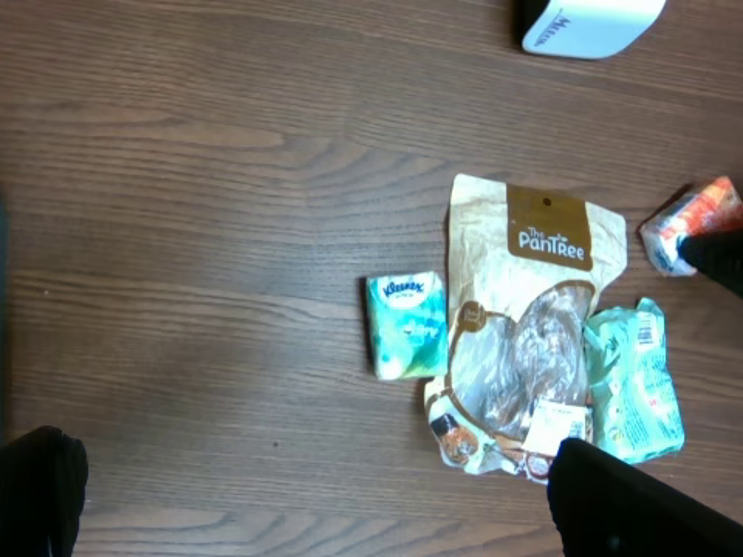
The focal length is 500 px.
End to end, the teal packet @ [638, 415] spans about 0.119 m.
The distance between the lens and the teal packet @ [638, 415] is 0.390 m.
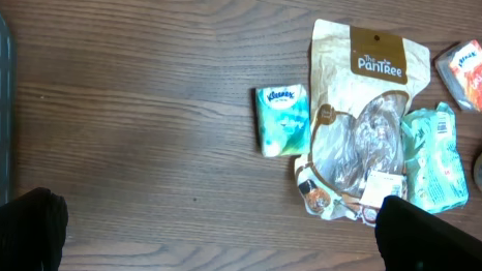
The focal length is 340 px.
The distance between the lens and the teal packet @ [438, 192] is 0.386 m.
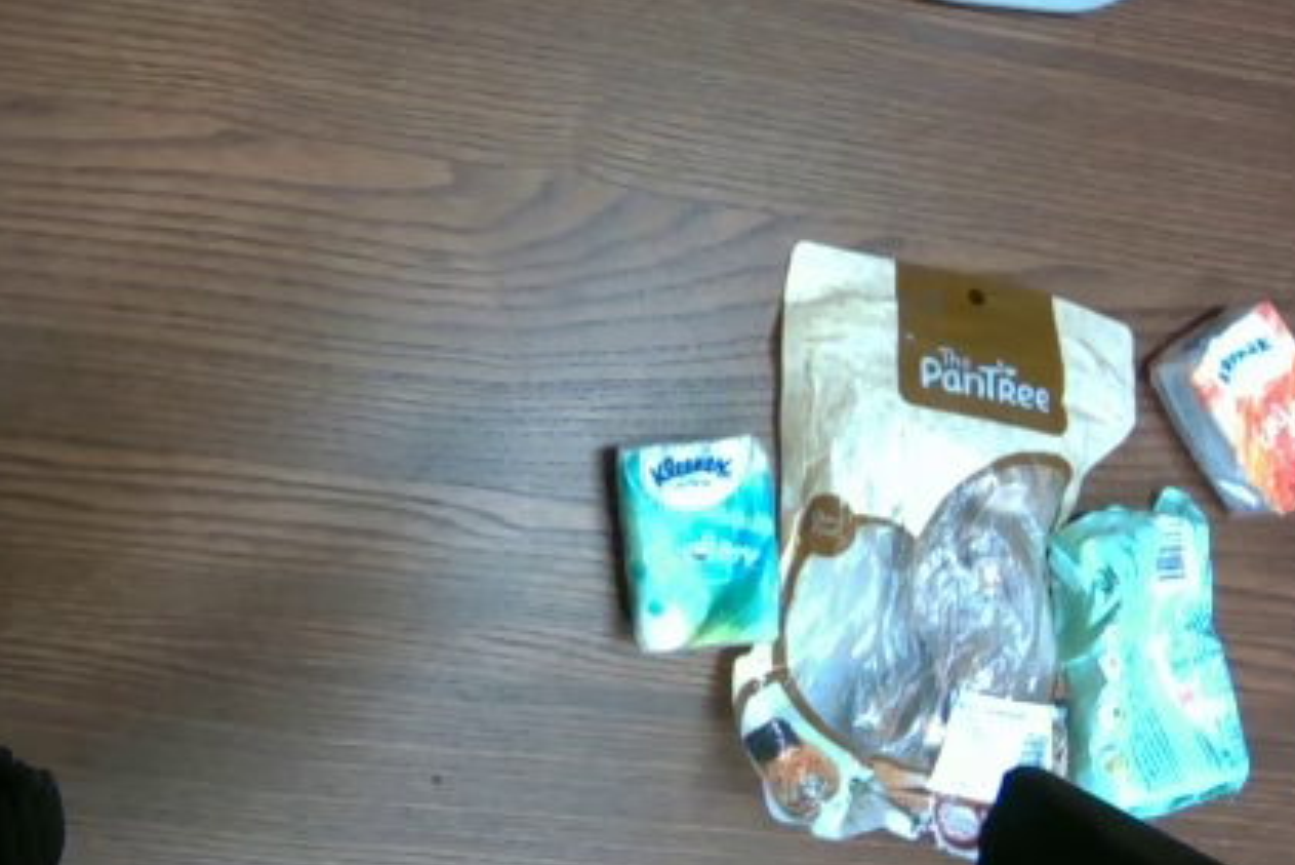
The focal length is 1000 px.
The distance between the lens and the small orange packet @ [1247, 398] is 0.401 m.
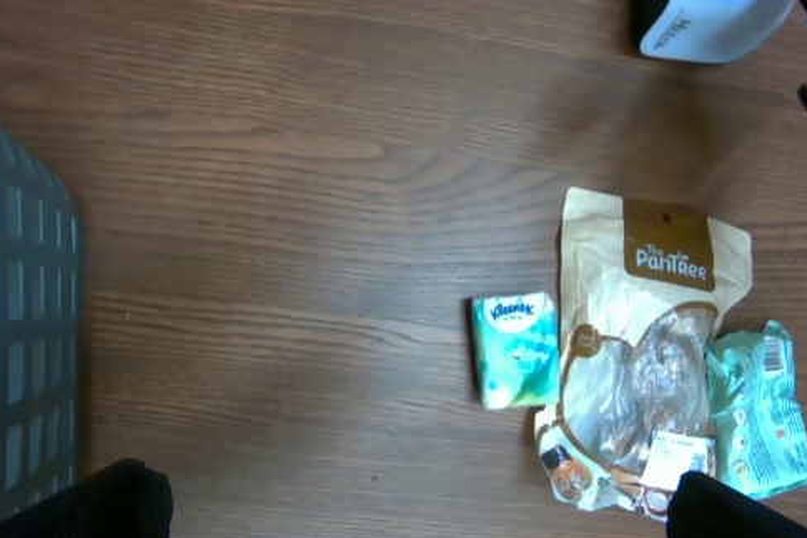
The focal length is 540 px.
The distance between the lens and the teal packet @ [761, 430] is 0.392 m.
